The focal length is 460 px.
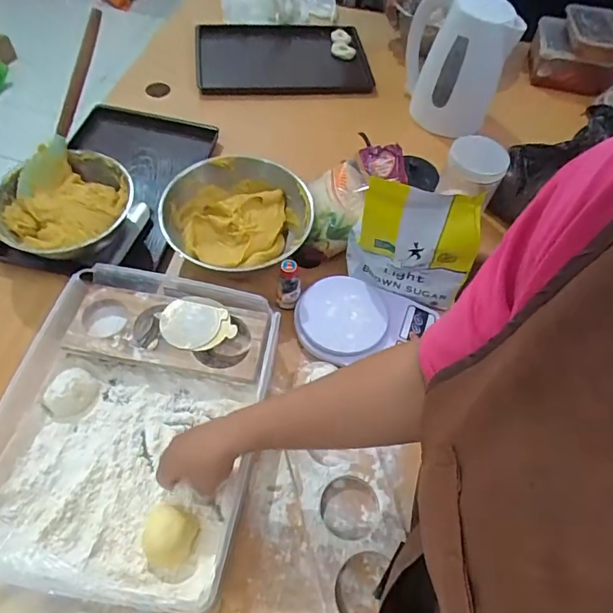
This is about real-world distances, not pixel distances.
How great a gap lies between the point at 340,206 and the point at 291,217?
0.095 metres

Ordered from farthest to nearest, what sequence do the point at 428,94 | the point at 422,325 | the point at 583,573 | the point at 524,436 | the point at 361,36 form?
1. the point at 361,36
2. the point at 428,94
3. the point at 422,325
4. the point at 524,436
5. the point at 583,573

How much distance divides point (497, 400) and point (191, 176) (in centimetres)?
60.1

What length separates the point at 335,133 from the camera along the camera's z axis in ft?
3.533

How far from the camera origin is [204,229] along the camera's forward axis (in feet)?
2.333

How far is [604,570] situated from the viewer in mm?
180

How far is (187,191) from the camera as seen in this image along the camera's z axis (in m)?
0.711

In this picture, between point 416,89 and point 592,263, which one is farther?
point 416,89

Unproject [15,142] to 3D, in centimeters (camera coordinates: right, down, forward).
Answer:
(-114.4, -64.4, 181.5)

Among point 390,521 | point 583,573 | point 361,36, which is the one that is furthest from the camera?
point 361,36

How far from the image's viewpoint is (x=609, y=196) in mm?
199

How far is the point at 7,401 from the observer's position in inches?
21.61

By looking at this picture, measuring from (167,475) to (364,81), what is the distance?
3.175 feet

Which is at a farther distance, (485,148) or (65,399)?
(485,148)

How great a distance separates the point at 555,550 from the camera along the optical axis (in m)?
0.197

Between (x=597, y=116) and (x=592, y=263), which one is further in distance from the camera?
(x=597, y=116)

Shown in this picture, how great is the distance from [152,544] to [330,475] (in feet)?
0.676

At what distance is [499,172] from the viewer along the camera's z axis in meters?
0.708

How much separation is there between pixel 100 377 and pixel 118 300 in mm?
106

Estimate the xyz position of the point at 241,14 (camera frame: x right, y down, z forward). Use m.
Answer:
(-0.149, -0.674, 1.064)

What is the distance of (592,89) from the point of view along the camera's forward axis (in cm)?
109.4

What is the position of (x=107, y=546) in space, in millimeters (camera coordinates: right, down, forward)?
(-216, 260, 500)

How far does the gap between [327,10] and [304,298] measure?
803 mm
